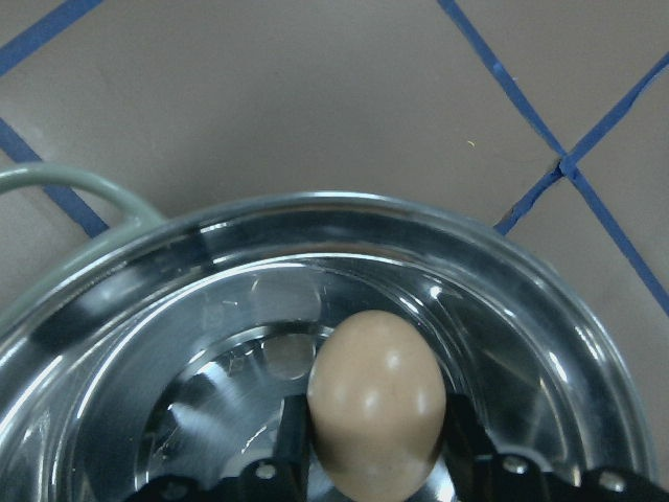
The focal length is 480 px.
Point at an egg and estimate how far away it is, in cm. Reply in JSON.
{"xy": [377, 391], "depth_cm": 14.2}
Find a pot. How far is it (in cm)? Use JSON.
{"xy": [152, 358], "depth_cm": 19.8}
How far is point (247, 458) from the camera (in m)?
0.221
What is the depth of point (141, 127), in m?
0.245
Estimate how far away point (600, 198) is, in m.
0.321
